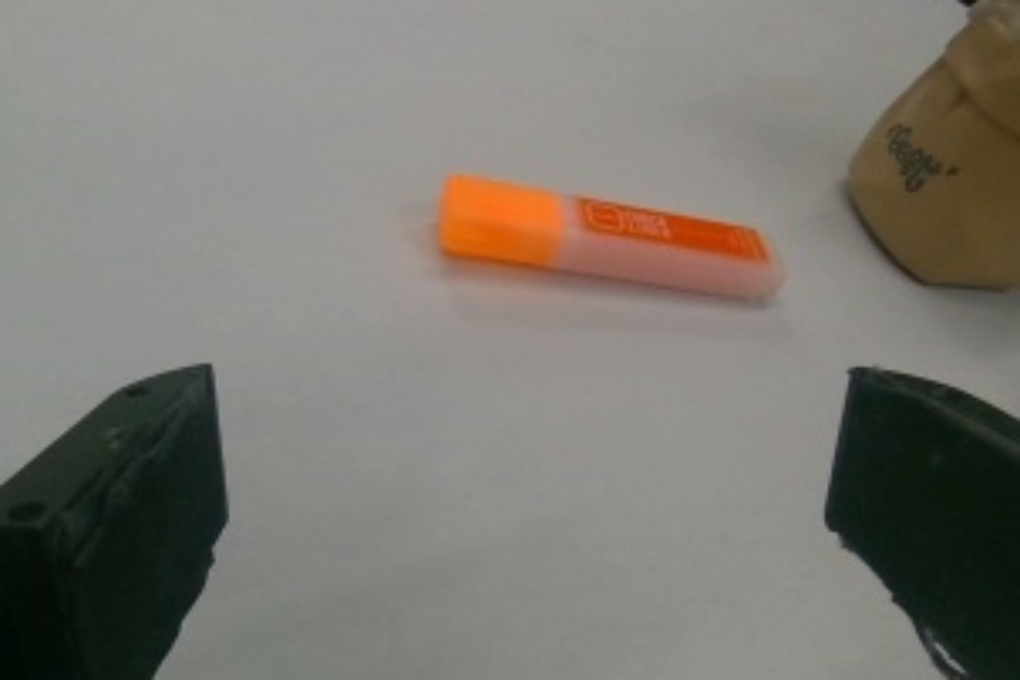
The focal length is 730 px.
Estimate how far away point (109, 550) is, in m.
0.07
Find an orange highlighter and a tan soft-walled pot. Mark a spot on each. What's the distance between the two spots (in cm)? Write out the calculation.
Orange highlighter: at (543, 230), depth ≈ 22.6 cm
Tan soft-walled pot: at (1014, 146), depth ≈ 23.2 cm
Offset in the image plane ≈ 15.5 cm
Depth offset = 23.2 − 22.6 = 0.6 cm
Total distance = √(offset in the image plane² + depth offset²) = √(15.5² + 0.6²) = 15.5 cm
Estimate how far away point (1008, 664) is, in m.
0.07
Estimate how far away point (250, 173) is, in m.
0.25
